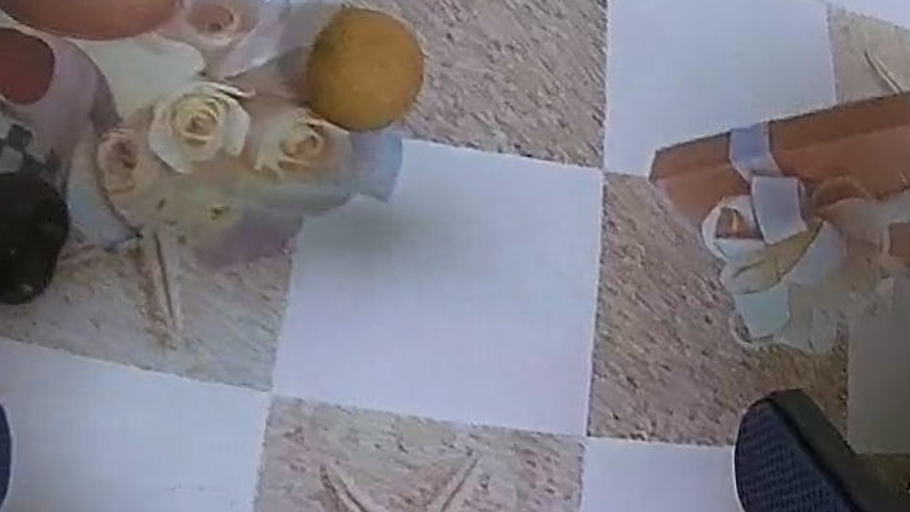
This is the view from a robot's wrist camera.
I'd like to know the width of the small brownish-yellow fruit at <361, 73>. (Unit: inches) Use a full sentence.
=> Edge to edge, the small brownish-yellow fruit at <361, 73> spans 1.0 inches.
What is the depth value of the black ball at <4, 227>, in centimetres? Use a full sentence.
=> The black ball at <4, 227> has a depth from the camera of 16.5 centimetres.
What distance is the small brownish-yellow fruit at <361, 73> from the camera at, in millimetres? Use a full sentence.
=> Seen from the camera, the small brownish-yellow fruit at <361, 73> lies at a depth of 186 millimetres.
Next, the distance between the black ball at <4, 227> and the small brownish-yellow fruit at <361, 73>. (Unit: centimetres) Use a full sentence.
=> Measured in 3D, the distance from the black ball at <4, 227> to the small brownish-yellow fruit at <361, 73> is 8.1 centimetres.
